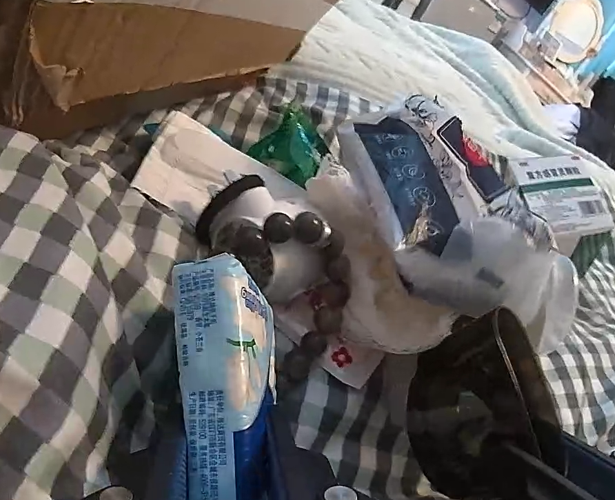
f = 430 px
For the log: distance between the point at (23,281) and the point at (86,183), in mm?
62 mm.
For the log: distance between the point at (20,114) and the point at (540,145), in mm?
535 mm.
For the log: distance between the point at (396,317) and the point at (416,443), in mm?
47 mm.
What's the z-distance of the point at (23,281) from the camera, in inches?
3.9 in.
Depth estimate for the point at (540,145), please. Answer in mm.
470 mm.
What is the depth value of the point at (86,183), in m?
0.149 m.
